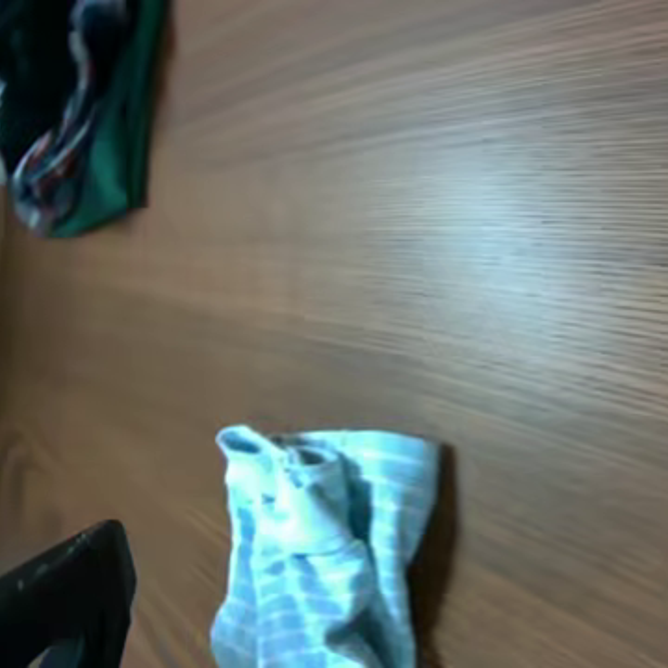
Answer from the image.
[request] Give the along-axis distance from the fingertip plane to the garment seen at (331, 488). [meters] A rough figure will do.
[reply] 0.15 meters
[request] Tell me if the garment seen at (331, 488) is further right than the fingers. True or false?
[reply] false
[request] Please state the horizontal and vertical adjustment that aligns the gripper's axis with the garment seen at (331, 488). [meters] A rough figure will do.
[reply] left: 0.04 meters / down: 0.11 meters
